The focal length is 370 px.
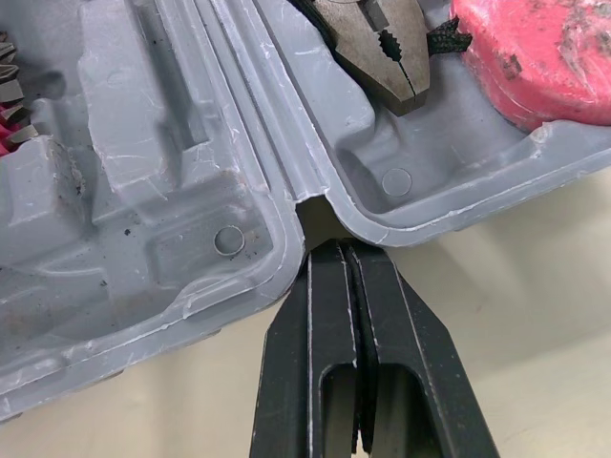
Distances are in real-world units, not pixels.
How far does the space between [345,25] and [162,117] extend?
0.060 m

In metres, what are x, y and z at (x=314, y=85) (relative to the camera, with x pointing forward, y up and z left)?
(0.100, 0.038, -0.002)

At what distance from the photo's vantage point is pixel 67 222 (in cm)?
10.6

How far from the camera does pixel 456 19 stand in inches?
4.20

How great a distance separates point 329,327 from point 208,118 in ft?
0.243

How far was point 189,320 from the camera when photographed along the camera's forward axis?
0.080 metres

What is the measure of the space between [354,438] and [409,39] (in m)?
0.101

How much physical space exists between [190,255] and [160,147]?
31 mm

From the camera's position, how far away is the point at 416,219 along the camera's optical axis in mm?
81

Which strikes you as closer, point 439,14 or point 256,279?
point 256,279

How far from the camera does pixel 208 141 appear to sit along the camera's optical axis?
0.109 metres

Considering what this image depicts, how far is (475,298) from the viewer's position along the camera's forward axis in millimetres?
116

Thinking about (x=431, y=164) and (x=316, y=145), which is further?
(x=431, y=164)

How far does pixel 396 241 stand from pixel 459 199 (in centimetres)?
1.6

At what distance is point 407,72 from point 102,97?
0.291ft

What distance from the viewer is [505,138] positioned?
0.105m

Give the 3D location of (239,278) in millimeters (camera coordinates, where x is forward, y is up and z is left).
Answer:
(81, -11, 15)

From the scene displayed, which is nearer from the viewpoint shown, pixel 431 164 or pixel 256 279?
pixel 256 279

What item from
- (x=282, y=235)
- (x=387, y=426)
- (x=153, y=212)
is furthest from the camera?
(x=153, y=212)

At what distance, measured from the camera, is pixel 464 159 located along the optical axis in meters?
0.107

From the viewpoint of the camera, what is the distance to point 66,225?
0.106 metres

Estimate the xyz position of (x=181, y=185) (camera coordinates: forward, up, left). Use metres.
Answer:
(0.104, 0.012, 0.035)

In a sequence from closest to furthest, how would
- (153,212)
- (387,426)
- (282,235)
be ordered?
(387,426), (282,235), (153,212)
